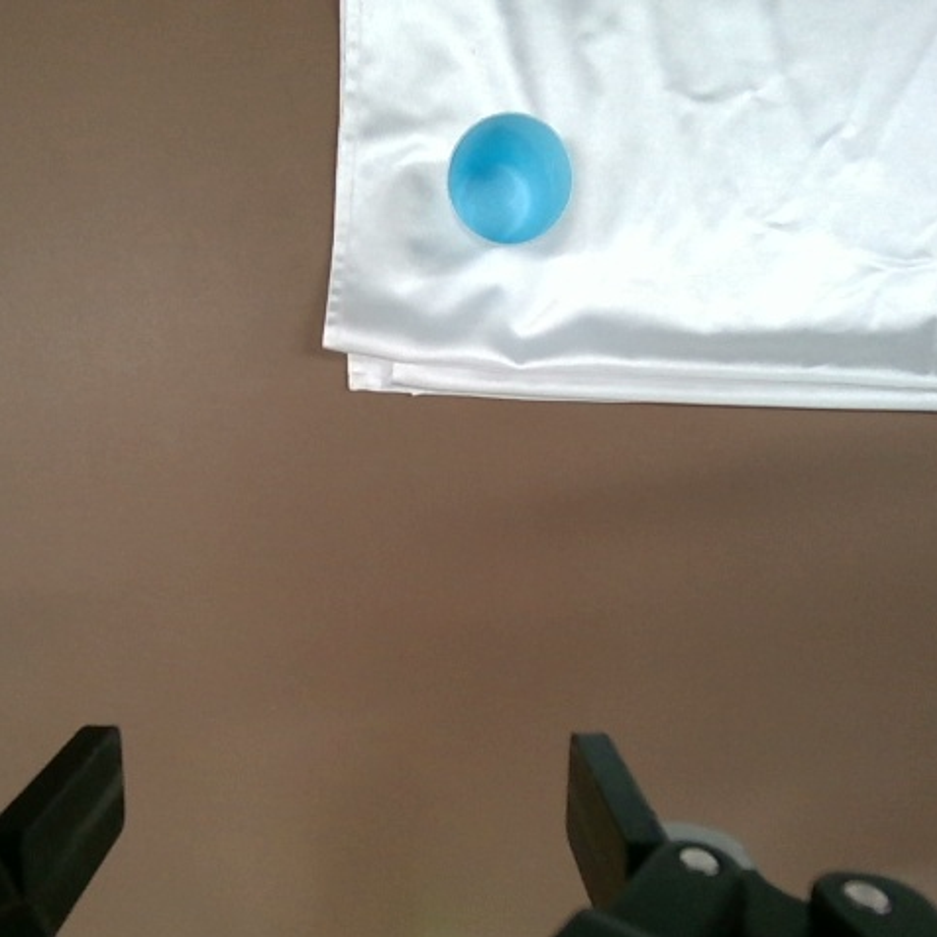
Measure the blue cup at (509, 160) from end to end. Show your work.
Physical span ≈ 7.7 cm
Edges: (509, 114), (509, 242)
Span in the image = 242 − 114 = 128 px
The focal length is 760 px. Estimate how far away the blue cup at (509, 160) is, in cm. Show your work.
Distance from the camera = focal length × physical span / span in the image = 760 × 7.7 / 128 = 45.7 cm
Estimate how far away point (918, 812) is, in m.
0.616
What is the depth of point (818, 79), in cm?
51.7
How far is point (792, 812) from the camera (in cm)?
61.6
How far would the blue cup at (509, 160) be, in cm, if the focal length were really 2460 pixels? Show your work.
Distance from the camera = focal length × physical span / span in the image = 2460 × 7.7 / 128 = 148.0 cm
